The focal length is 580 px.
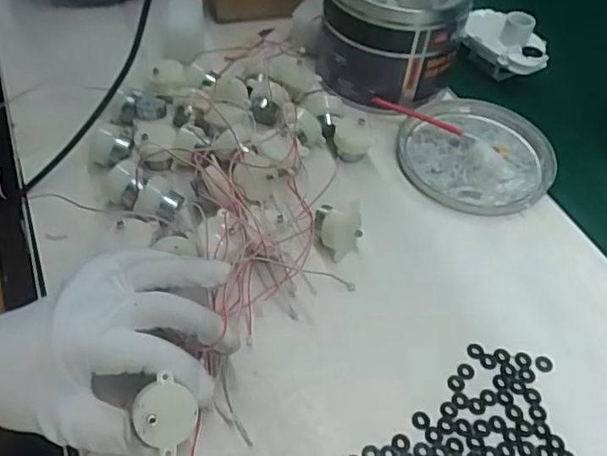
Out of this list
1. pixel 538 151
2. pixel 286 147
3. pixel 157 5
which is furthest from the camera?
pixel 157 5

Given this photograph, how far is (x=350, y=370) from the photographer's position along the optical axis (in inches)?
14.27

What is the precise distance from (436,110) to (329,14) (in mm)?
130

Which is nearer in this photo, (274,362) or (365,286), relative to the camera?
(274,362)

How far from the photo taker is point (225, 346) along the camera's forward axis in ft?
1.07

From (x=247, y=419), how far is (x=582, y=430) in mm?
200

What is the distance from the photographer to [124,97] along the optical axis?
47.3cm

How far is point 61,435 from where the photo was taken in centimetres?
30.2

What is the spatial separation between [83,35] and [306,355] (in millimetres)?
409

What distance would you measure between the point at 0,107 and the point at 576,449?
0.50 meters

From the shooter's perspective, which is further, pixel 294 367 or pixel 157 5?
pixel 157 5

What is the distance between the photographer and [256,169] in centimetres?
42.4

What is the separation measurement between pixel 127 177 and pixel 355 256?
0.17 metres

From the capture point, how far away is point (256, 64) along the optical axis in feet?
1.66

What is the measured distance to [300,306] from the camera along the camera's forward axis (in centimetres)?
38.4

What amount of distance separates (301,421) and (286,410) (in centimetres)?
1.1

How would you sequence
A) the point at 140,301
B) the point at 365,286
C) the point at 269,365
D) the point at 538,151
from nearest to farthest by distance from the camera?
the point at 140,301 < the point at 269,365 < the point at 365,286 < the point at 538,151

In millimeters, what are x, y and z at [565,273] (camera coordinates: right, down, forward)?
(186, 32, 408)

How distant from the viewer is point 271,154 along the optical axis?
1.432ft

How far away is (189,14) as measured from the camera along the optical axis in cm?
55.3

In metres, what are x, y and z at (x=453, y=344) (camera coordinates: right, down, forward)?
(0.097, 0.075, 0.373)

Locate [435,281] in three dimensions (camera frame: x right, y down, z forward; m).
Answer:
(0.093, 0.038, 0.406)

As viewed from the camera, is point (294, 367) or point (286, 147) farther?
point (286, 147)
